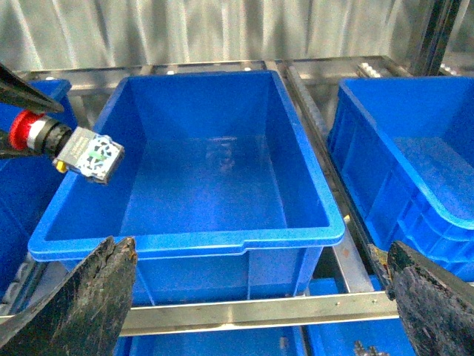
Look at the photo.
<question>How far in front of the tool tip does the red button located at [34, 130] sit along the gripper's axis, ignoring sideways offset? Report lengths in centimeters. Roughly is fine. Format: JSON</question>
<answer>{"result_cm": 15}</answer>
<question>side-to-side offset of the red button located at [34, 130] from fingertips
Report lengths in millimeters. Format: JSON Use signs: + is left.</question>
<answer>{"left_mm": 174}</answer>
